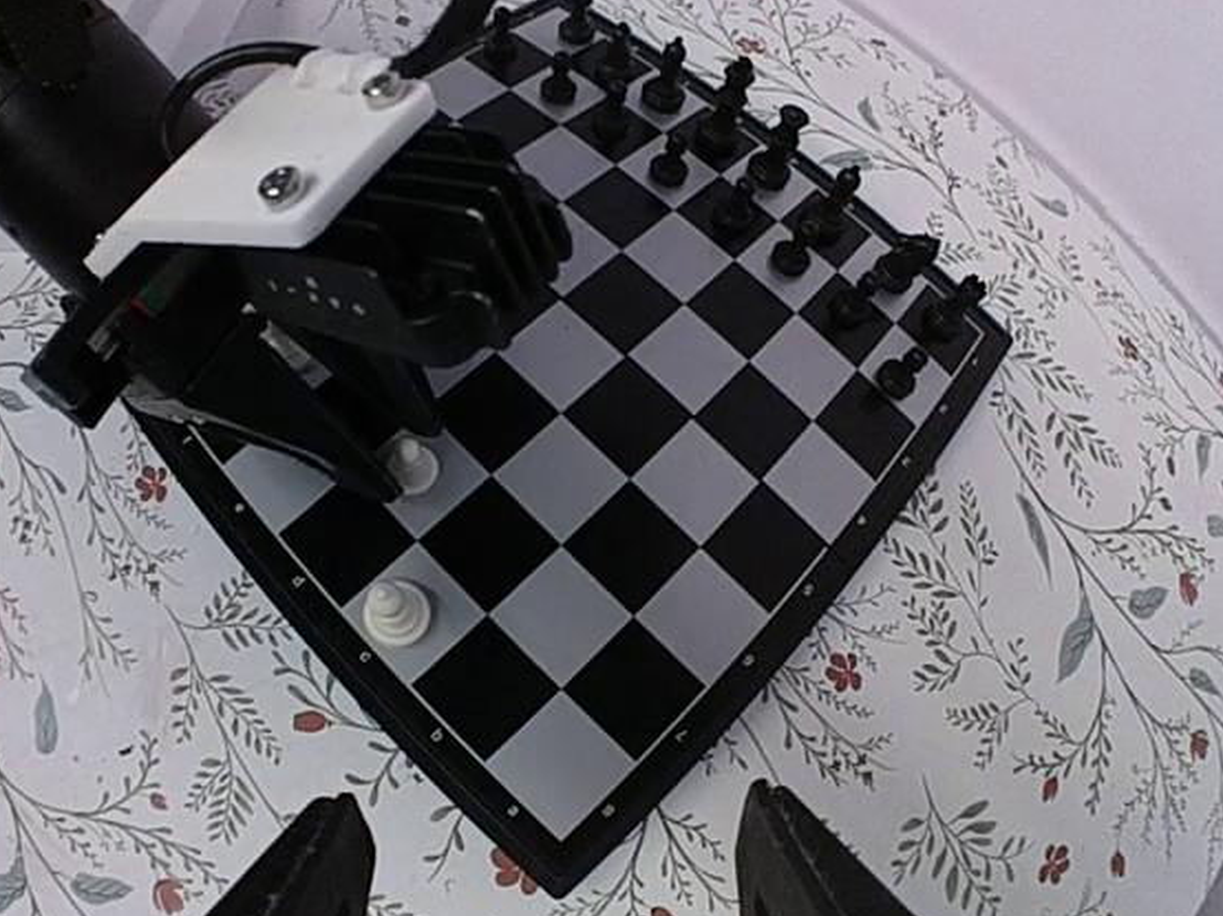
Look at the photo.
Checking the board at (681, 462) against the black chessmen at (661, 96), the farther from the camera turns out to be the black chessmen.
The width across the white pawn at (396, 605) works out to 21 millimeters.
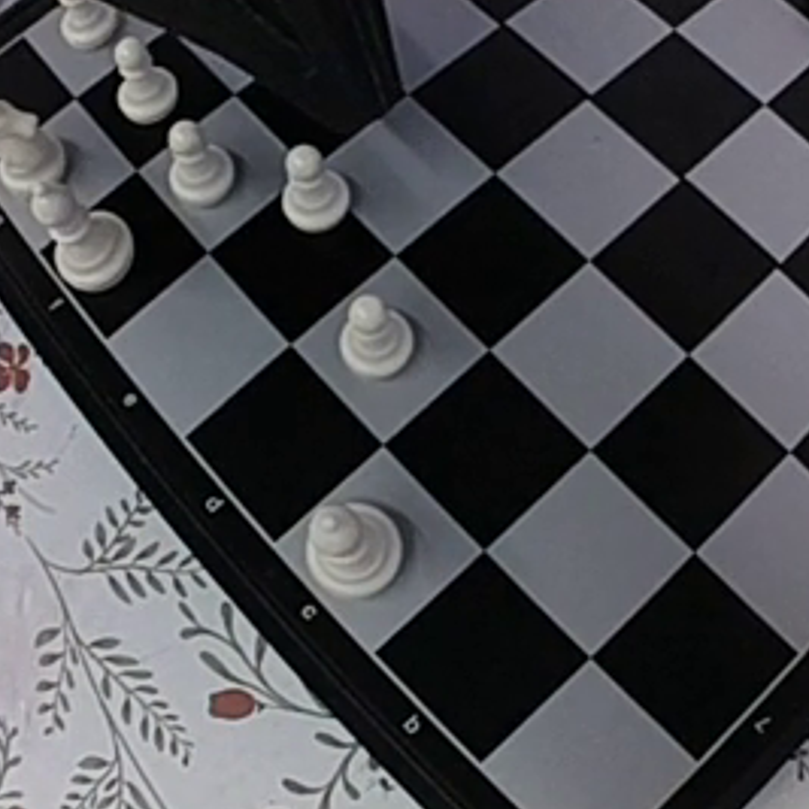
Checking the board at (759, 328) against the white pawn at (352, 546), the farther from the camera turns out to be the board.
